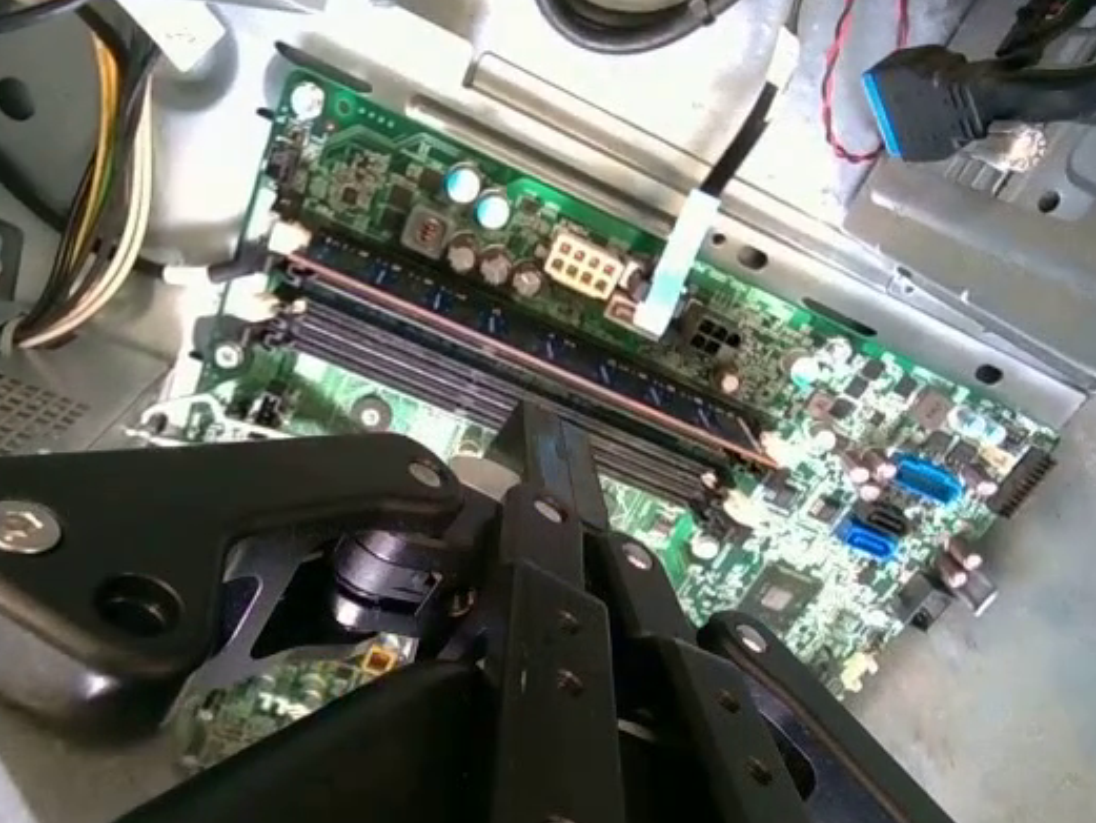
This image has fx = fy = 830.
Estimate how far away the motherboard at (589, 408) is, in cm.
25.1
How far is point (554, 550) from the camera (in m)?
0.114
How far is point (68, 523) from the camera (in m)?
0.073
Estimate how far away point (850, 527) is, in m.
0.260
